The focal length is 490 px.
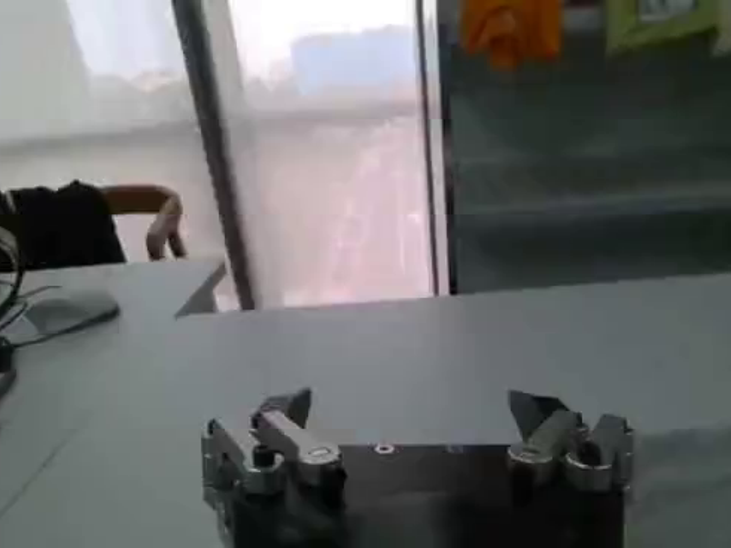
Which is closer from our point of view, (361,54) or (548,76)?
(548,76)

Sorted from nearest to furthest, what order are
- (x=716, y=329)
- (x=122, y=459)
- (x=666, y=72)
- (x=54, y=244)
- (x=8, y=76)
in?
(x=122, y=459) < (x=716, y=329) < (x=666, y=72) < (x=54, y=244) < (x=8, y=76)

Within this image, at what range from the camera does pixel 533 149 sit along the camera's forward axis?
1336 mm

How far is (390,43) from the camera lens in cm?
146.2

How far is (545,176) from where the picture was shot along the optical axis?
3.906 feet

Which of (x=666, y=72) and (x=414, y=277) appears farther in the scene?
(x=414, y=277)

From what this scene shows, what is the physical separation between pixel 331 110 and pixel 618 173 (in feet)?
2.833

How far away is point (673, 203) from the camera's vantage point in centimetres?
97.4

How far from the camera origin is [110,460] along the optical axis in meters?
0.358

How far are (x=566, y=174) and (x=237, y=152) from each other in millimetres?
1032

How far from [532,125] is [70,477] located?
4.227 feet

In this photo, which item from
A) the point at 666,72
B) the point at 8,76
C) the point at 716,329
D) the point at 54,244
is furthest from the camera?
the point at 8,76

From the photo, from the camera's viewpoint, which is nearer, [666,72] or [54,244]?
[666,72]

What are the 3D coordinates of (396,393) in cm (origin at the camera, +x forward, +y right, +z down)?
(39.0, 2.5, 9.5)

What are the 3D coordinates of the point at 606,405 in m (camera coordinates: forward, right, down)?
(0.347, 0.175, 0.095)

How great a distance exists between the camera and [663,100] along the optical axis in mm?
1271

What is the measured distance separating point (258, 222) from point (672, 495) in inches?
62.27

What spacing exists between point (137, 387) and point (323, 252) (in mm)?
1310

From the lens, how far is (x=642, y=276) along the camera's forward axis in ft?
4.683

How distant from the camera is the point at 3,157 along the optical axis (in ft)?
5.649

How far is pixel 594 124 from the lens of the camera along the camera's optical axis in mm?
1303

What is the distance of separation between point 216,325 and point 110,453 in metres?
0.191

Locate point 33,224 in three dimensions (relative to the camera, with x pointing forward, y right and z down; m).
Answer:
(1.432, -0.951, -0.143)
